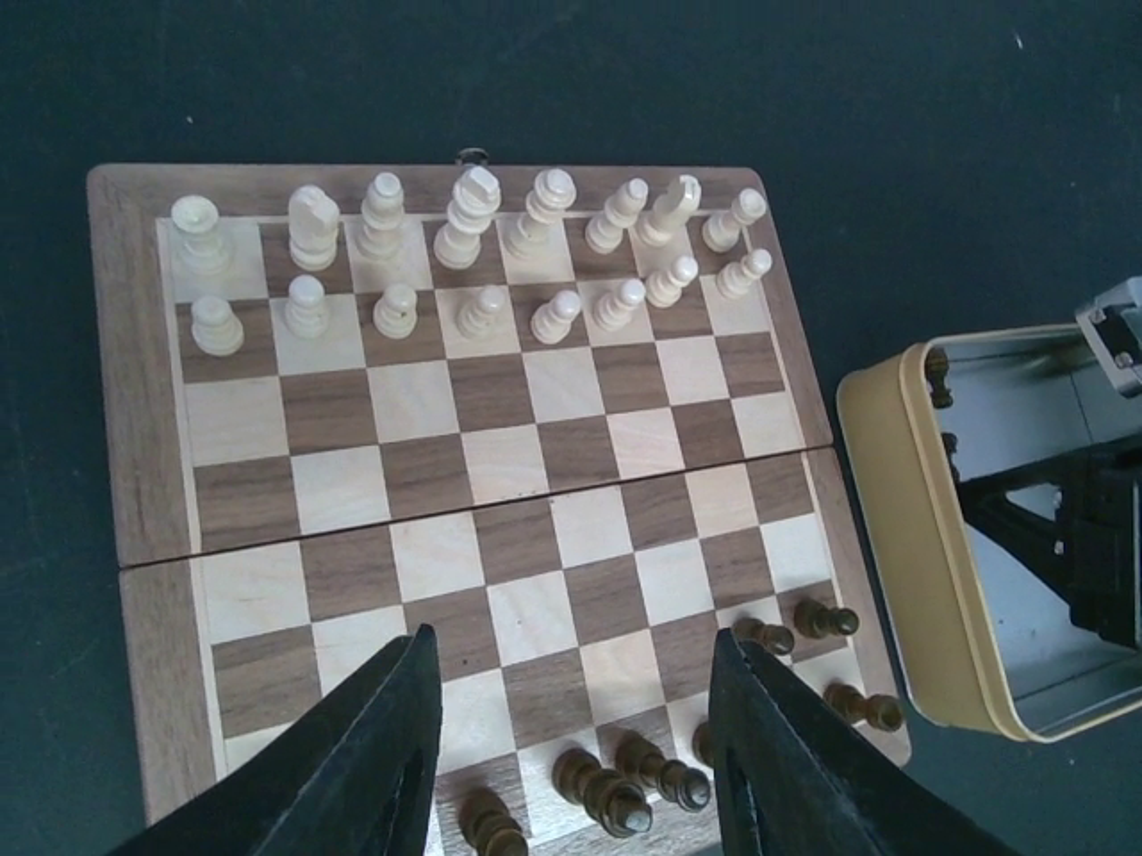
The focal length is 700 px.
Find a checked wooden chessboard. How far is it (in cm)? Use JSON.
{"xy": [580, 503], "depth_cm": 27.8}
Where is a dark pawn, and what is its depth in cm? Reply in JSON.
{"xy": [612, 801], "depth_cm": 21.3}
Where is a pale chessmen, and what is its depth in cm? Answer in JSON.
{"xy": [620, 213], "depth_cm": 28.2}
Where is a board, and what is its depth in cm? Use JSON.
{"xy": [577, 641], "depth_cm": 26.6}
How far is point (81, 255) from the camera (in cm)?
25.9
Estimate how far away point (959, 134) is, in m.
0.447
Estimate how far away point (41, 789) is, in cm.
22.2
